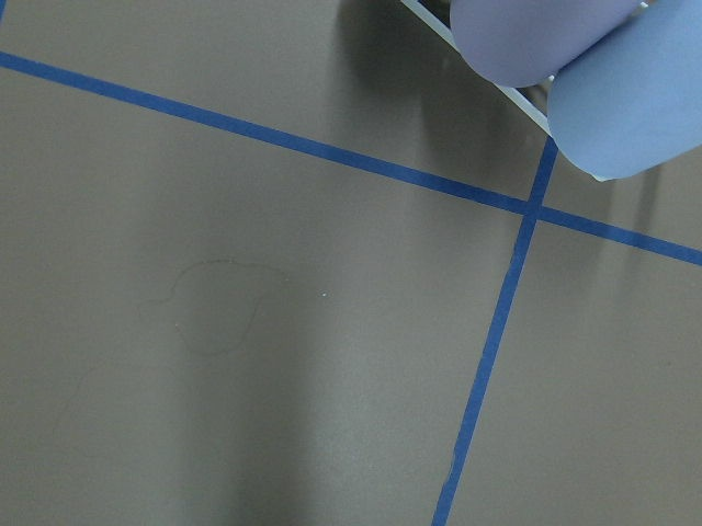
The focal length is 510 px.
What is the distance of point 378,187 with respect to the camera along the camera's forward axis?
348 mm

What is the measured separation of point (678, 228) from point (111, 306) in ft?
1.30

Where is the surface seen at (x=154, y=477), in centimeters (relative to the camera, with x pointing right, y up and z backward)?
(-14.0, -15.4, -35.8)

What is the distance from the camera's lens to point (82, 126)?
34.4 cm

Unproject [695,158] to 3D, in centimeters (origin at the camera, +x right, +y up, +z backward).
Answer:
(23.7, 7.1, -34.6)

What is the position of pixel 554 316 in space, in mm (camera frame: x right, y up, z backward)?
(142, -38, -353)

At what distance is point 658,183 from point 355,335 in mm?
234

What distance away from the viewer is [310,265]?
0.35m

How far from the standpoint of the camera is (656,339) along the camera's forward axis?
35.4 centimetres

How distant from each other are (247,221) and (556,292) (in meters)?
0.22

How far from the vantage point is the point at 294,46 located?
34.1cm

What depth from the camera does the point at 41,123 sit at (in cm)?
34.3

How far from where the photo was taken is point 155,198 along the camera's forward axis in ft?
1.14

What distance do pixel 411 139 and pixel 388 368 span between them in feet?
0.52

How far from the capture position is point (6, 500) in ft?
1.18

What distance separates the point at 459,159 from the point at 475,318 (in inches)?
4.36

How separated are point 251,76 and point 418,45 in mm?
115

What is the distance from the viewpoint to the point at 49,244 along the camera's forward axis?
0.35 m
